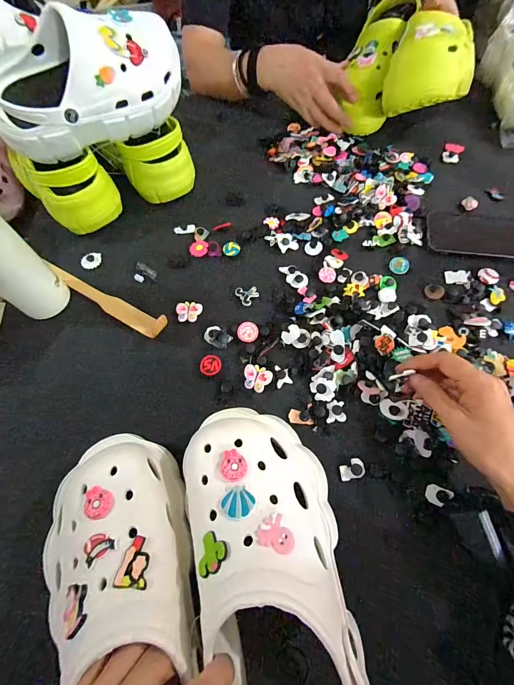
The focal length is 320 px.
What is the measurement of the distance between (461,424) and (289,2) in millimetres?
835

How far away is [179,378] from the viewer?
384 millimetres

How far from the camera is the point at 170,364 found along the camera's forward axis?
1.283 feet

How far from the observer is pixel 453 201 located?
0.49m

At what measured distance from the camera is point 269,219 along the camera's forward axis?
1.622ft

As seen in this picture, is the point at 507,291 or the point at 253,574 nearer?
the point at 253,574

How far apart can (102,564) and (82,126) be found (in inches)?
18.87

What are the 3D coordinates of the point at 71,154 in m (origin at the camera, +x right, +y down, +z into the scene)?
(-0.254, -0.257, 0.435)

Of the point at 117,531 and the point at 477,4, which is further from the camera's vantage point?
the point at 477,4

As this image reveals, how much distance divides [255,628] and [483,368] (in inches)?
13.67

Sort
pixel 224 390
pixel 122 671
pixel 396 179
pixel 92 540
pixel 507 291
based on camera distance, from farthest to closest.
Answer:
pixel 396 179 > pixel 507 291 > pixel 224 390 > pixel 92 540 > pixel 122 671

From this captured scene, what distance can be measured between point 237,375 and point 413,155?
48.3 cm

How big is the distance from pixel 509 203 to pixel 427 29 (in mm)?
280

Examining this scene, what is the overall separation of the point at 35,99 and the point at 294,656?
640 millimetres

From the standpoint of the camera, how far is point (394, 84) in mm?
466

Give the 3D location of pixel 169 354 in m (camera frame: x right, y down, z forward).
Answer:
(-0.109, 0.016, 0.396)

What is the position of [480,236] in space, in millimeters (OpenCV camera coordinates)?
(321, -152, 456)

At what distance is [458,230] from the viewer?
0.47 m

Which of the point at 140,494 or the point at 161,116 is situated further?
the point at 161,116

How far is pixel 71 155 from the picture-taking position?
0.43m

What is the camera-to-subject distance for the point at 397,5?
0.53m

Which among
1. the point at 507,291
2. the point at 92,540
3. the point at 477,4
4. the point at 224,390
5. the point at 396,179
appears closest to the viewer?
the point at 92,540

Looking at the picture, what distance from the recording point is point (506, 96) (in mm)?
548
